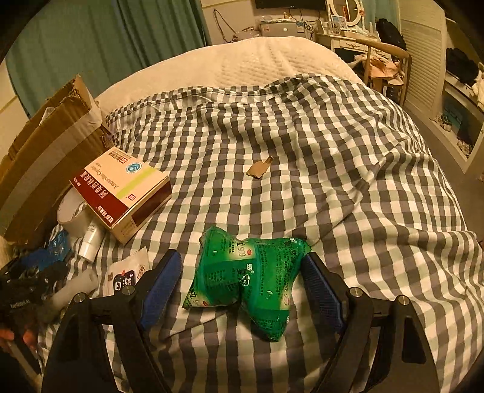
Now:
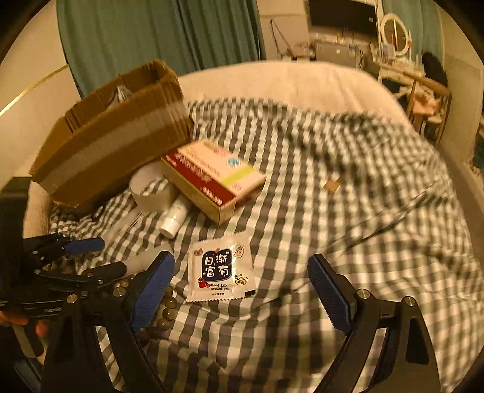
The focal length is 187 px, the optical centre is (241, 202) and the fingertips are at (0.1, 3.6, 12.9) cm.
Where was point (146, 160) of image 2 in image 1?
[70, 184]
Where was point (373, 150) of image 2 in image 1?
[312, 113]
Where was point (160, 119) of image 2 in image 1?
[72, 138]
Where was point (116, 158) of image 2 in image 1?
[44, 188]
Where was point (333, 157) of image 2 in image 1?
[259, 133]
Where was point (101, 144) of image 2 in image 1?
[30, 175]
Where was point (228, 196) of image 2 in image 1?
[122, 210]
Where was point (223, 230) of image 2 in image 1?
[129, 249]
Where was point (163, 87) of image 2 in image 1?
[66, 106]
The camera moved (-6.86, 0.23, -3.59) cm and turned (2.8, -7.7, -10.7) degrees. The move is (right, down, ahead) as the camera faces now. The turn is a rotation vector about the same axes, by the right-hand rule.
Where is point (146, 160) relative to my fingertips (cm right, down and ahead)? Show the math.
In image 1: (70, 184)
Lens distortion: too large to triangulate
Depth ≈ 26.0 cm
Right of the camera ≈ -14.9 cm
Down from the camera ≈ -6.5 cm
From the fingertips = (right, down, depth) - fingertips = (-14.9, -6.5, 26.0) - (0.1, 3.6, 12.9) = (-15.0, -10.1, 13.1) cm
Is that point where the fingertips would close? no
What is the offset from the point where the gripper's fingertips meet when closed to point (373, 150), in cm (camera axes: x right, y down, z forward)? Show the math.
In image 1: (312, 113)
Lens distortion: too large to triangulate
Depth ≈ 21.3 cm
Right of the camera ≈ 19.0 cm
Down from the camera ≈ -7.6 cm
From the fingertips = (right, down, depth) - fingertips = (19.0, -7.6, 21.3) - (0.1, 3.6, 12.9) = (18.9, -11.2, 8.4) cm
Is that point where the fingertips would close? no
